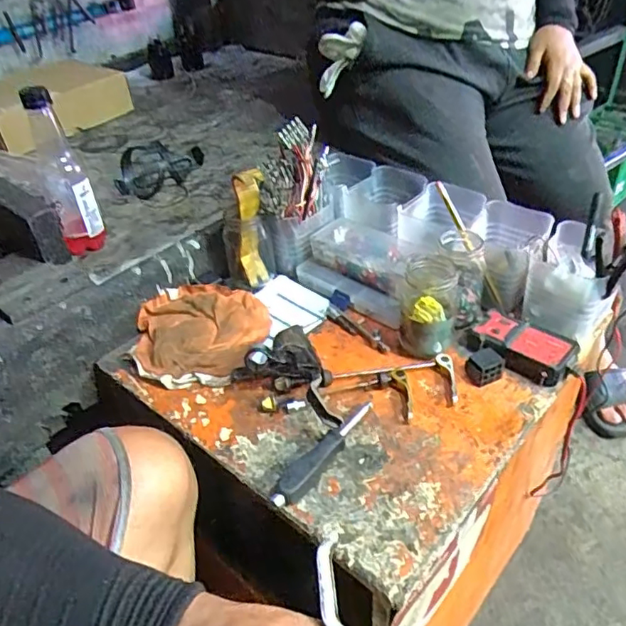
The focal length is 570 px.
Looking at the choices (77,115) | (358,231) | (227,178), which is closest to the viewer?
(358,231)

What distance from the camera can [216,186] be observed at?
853 mm

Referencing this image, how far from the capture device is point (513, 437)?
55.5 cm

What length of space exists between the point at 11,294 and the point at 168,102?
68.5cm

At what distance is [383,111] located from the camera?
84.6 cm

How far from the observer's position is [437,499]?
1.668 feet

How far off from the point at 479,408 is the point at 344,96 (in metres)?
0.554

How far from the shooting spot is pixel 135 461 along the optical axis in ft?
1.548

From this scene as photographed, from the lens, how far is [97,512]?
0.440 meters

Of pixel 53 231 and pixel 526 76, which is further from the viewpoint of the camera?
pixel 526 76

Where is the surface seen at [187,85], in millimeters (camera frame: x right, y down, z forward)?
(-270, -489, 1221)

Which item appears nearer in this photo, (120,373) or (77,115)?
(120,373)

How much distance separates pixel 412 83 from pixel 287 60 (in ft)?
1.885

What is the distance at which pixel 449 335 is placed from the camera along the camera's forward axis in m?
0.626

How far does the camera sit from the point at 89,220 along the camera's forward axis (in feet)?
2.293

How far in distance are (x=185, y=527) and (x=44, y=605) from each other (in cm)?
16.4

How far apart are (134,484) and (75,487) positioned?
0.045 metres

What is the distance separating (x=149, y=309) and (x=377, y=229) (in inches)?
12.29

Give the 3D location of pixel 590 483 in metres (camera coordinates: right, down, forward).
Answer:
(0.512, 0.315, 1.048)

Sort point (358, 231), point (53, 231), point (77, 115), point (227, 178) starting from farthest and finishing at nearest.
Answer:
point (77, 115) > point (227, 178) > point (358, 231) > point (53, 231)

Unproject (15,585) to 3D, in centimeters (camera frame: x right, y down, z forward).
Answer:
(-18.8, 17.2, 35.9)

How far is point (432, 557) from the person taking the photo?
1.536 ft
